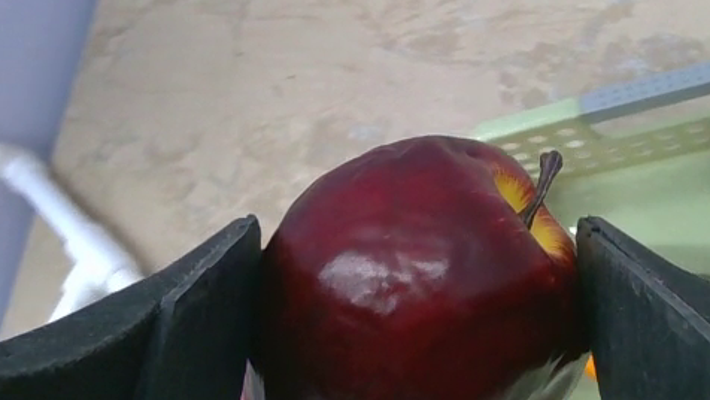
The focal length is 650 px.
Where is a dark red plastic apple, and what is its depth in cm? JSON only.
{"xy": [419, 354], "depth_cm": 11.3}
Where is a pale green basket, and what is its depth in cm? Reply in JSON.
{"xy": [648, 135], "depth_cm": 33.2}
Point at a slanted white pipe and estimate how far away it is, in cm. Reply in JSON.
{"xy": [108, 269], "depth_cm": 50.6}
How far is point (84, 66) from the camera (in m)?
0.664
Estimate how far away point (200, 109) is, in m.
0.560
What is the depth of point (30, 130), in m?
0.652
